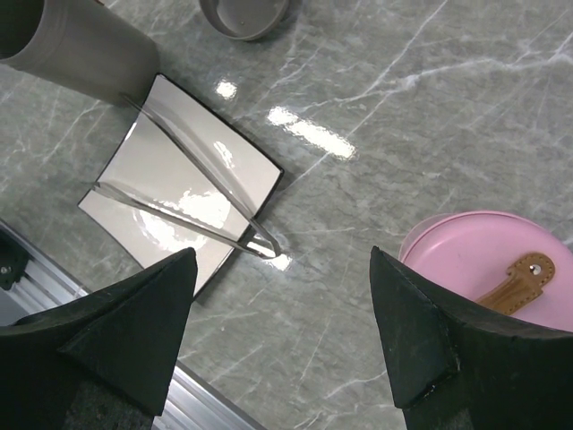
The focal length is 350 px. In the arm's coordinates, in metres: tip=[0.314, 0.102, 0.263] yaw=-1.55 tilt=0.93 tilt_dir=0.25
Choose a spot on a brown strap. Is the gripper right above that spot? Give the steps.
Brown strap: at (532, 270)
Where the gripper would land: (358, 234)
Gap right in the image ≈ 0.120 m
Gap up in the image ≈ -0.013 m
Image right, in the arm's axes = (cos(yaw), sin(yaw)) = (cos(-1.55), sin(-1.55)) = (0.021, -1.000)
Image up, in the arm's axes = (-sin(yaw), cos(yaw)) = (1.000, 0.021)
Move = gap right · image right + gap up · image up = 0.120 · (0.021, -1.000) + (-0.013) · (1.000, 0.021) = (-0.010, -0.120) m
Target = tip + move = (0.314, 0.102) + (-0.010, -0.120) = (0.304, -0.018) m
Length of the move = √((-0.010)² + (-0.120)²) = 0.120 m
Lined up (within 0.02 m)? 0.120 ≥ 0.02, so no
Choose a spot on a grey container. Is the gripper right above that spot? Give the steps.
Grey container: at (72, 44)
Where the gripper would land: (358, 234)
Gap right in the image ≈ -0.268 m
Gap up in the image ≈ 0.193 m
Image right, in the arm's axes = (cos(yaw), sin(yaw)) = (cos(-1.55), sin(-1.55)) = (0.021, -1.000)
Image up, in the arm's axes = (-sin(yaw), cos(yaw)) = (1.000, 0.021)
Move = gap right · image right + gap up · image up = -0.268 · (0.021, -1.000) + 0.193 · (1.000, 0.021) = (0.187, 0.272) m
Target = tip + move = (0.314, 0.102) + (0.187, 0.272) = (0.501, 0.374) m
Length of the move = √(0.187² + 0.272²) = 0.330 m
Lined up (within 0.02 m)? 0.330 ≥ 0.02, so no
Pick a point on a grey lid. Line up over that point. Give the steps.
Grey lid: at (243, 20)
Where the gripper would land: (358, 234)
Gap right in the image ≈ -0.138 m
Gap up in the image ≈ 0.261 m
Image right, in the arm's axes = (cos(yaw), sin(yaw)) = (cos(-1.55), sin(-1.55)) = (0.021, -1.000)
Image up, in the arm's axes = (-sin(yaw), cos(yaw)) = (1.000, 0.021)
Move = gap right · image right + gap up · image up = -0.138 · (0.021, -1.000) + 0.261 · (1.000, 0.021) = (0.258, 0.143) m
Target = tip + move = (0.314, 0.102) + (0.258, 0.143) = (0.572, 0.245) m
Length of the move = √(0.258² + 0.143²) = 0.295 m
Already lined up (within 0.02 m)? 0.295 ≥ 0.02, so no
